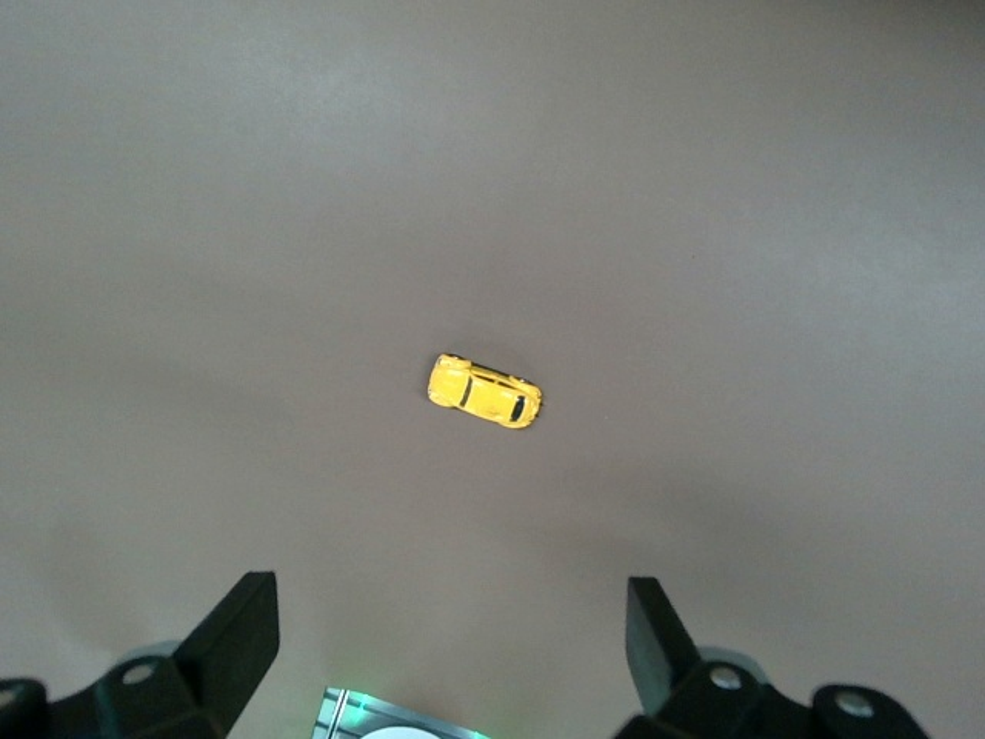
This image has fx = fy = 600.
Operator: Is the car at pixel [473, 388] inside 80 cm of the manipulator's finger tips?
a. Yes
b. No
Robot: a
